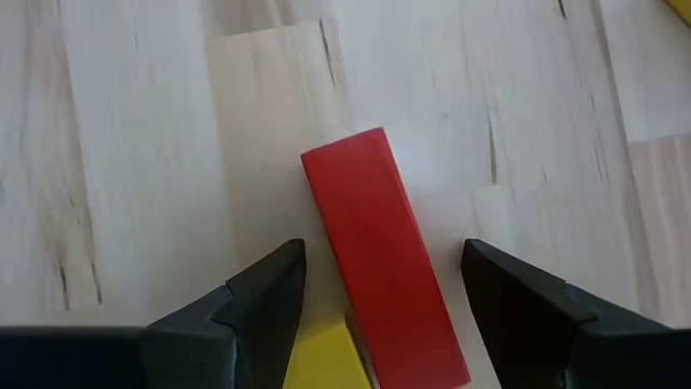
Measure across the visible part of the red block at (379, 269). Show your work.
Physical size ≈ 2.2 cm
Edge pixels: (344, 282), (427, 253)
Apparent size = sqrt((427 - 344)^2 + (282 - 253)^2) = 88 px
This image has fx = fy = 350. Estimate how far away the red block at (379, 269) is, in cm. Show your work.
Distance = focal length * physical size / apparent size = 350 * 2.2 / 88 = 8.8 cm
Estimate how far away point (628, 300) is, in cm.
10.8
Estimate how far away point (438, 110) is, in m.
0.109
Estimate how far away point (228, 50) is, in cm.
10.7
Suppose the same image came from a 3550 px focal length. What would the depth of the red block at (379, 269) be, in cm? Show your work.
Distance = focal length * physical size / apparent size = 3550 * 2.2 / 88 = 88.8 cm
